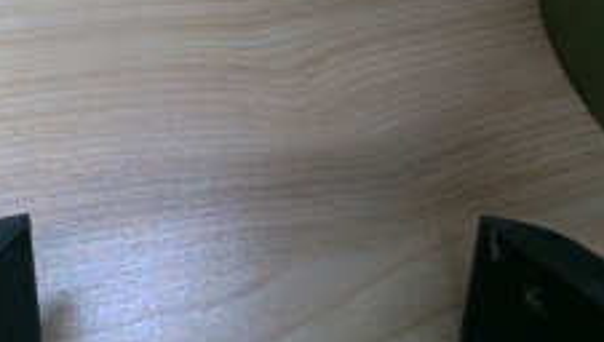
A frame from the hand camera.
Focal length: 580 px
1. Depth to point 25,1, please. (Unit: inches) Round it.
5 inches
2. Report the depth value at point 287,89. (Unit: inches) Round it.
5 inches
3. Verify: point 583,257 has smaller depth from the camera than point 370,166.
yes
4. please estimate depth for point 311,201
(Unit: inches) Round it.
5 inches
